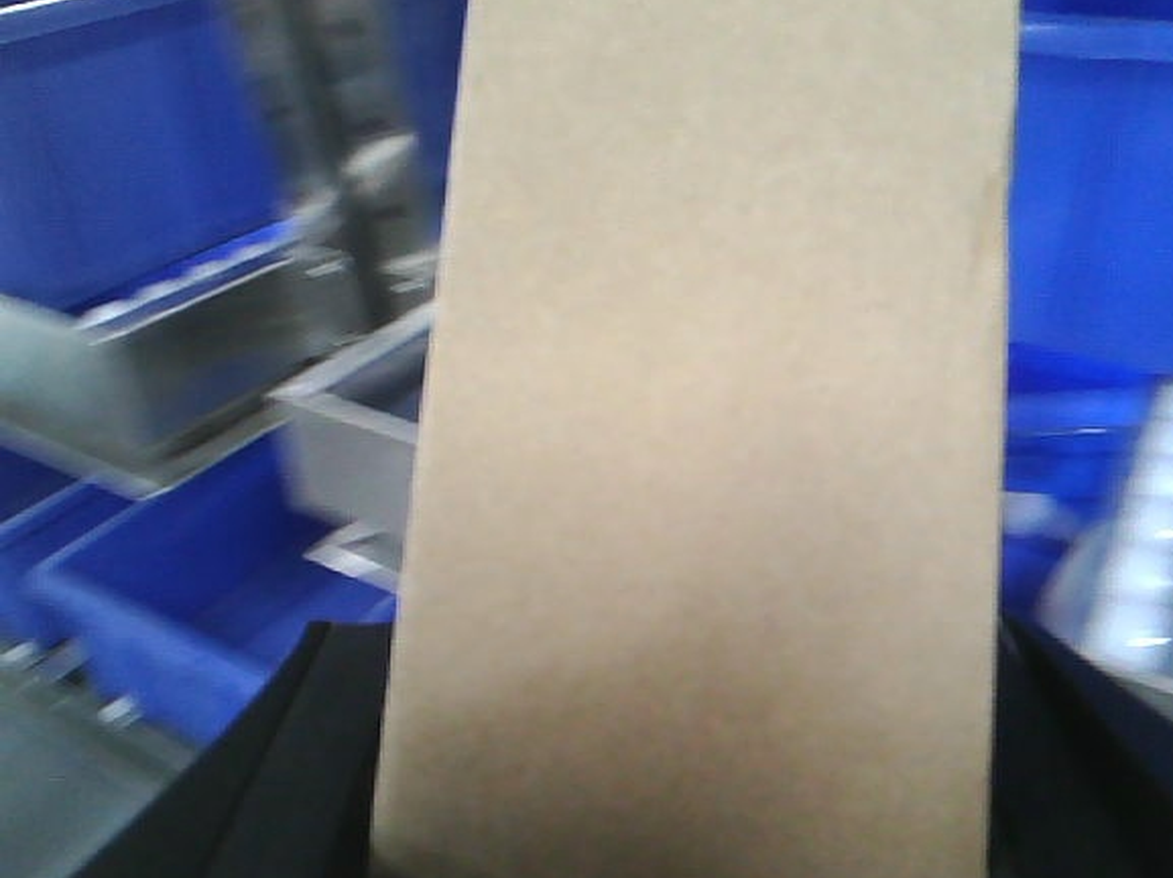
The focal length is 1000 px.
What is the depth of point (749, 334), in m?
0.081
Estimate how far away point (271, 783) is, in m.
0.078
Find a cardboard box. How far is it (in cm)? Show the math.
Location: (712, 423)
Edge pixels: (421, 432), (1000, 454)
Apparent span = √((1000 − 421)² + (454 − 432)²) = 579 px
Real span ≈ 4.8 cm
Depth = focal length × real span / apparent span = 1000 × 4.8 / 579 = 8.3 cm
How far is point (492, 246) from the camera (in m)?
0.085
